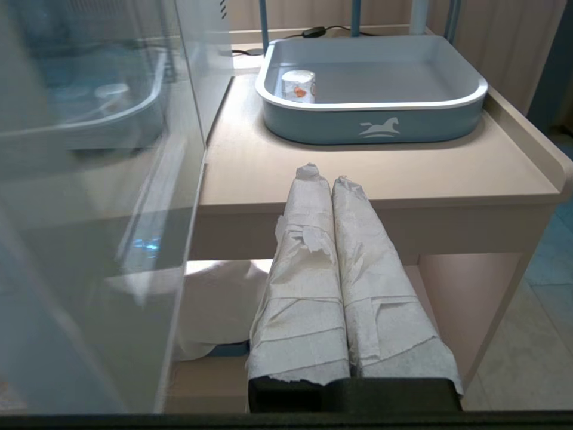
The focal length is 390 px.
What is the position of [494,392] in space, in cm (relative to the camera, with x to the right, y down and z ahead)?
(61.3, 52.1, 112.5)

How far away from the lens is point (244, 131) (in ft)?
1.960

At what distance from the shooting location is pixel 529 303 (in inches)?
52.29

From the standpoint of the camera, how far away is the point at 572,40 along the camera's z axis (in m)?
1.830

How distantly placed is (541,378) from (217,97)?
1231 mm

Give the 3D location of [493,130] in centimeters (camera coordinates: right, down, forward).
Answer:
(30.4, -12.3, 56.2)

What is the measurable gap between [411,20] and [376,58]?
0.334ft

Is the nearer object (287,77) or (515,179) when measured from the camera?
(515,179)

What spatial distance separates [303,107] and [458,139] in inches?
8.88

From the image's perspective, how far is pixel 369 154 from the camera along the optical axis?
532 mm

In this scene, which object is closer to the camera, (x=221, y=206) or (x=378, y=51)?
(x=221, y=206)

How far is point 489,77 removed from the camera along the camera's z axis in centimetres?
103.1

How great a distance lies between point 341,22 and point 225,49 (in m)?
0.409

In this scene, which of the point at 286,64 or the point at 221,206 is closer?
the point at 221,206

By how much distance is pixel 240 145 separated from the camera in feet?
1.857

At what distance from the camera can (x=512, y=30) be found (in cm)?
94.9

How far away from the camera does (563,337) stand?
1238 mm
